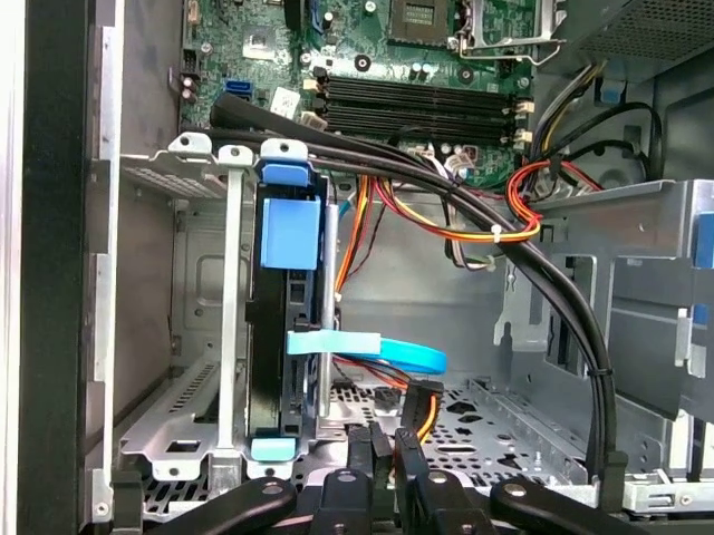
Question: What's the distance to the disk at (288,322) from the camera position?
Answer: 17.4 centimetres

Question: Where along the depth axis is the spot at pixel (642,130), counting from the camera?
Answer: 34.1 centimetres

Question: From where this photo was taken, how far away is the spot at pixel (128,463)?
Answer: 15.8 centimetres

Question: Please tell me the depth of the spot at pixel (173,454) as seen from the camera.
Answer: 17.0 centimetres

